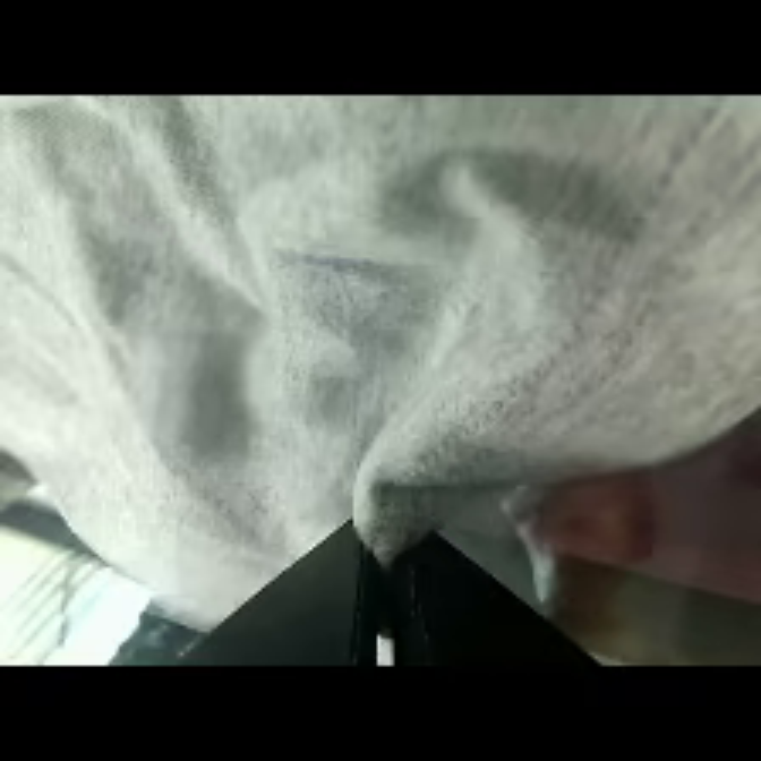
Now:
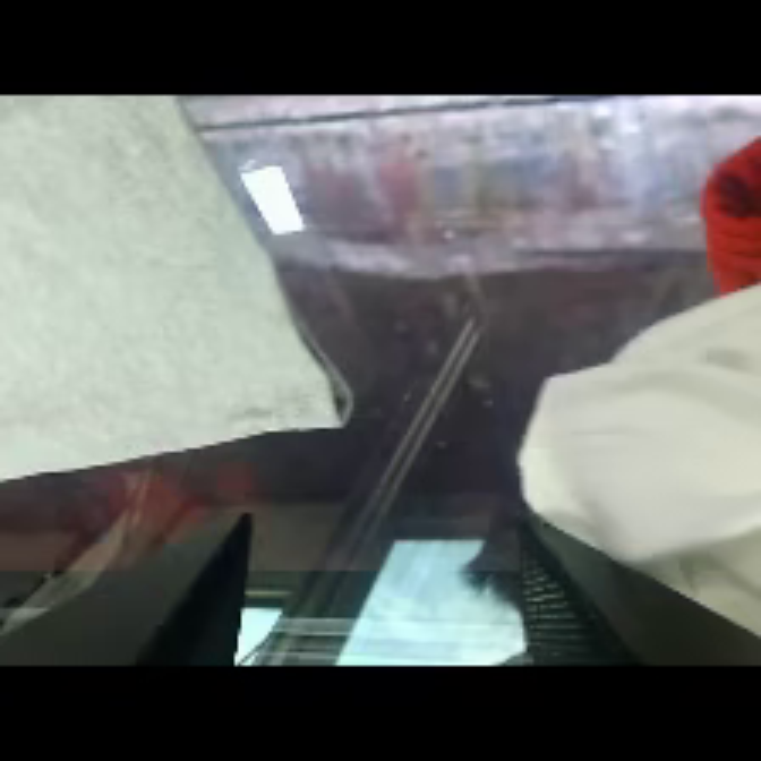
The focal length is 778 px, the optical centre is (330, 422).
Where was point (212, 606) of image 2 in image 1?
on the gripper
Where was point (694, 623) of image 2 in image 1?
on the gripper
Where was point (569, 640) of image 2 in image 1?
on the gripper
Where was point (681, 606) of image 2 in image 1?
on the gripper
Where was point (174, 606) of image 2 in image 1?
on the gripper
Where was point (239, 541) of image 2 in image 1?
on the gripper
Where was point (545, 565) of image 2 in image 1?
on the gripper
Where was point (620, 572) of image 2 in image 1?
on the gripper
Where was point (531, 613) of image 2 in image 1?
on the gripper
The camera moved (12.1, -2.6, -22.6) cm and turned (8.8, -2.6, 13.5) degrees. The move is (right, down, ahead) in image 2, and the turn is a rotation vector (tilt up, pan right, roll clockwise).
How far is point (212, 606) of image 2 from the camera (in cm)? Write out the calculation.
Match in image 1: it moves with the camera, so can't triangulate
Estimated depth ≈ 14.1 cm
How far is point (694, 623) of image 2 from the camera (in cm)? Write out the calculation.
Match in image 1: it moves with the camera, so can't triangulate
Estimated depth ≈ 11.0 cm
